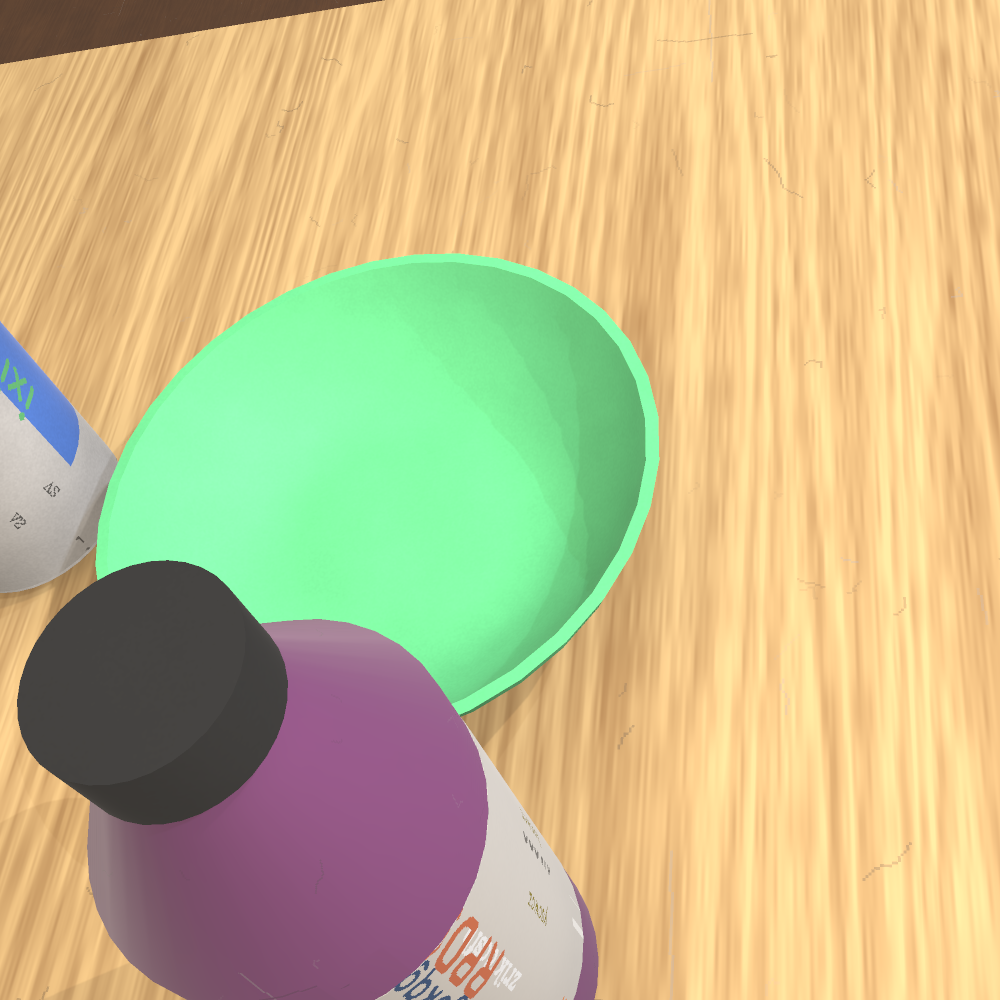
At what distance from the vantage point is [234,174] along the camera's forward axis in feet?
1.428

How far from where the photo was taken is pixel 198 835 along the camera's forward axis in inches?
6.44

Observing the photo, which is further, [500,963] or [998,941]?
[998,941]

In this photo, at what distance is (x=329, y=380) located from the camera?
0.354 m

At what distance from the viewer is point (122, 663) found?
159 mm

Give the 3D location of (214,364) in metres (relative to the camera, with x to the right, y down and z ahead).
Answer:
(-0.075, -0.036, 0.346)

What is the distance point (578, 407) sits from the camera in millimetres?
325

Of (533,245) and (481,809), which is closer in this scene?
(481,809)

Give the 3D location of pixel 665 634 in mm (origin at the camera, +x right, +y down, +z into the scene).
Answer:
(38, 31, 299)

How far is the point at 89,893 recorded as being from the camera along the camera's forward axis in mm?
301

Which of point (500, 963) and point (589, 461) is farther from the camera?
point (589, 461)

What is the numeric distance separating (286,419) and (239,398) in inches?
0.53

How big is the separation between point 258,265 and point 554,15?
13.2cm

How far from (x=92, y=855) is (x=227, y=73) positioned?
13.82 inches

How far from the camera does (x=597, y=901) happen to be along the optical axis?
269 millimetres

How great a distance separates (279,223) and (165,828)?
0.284 m

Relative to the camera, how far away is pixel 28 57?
195.0 centimetres
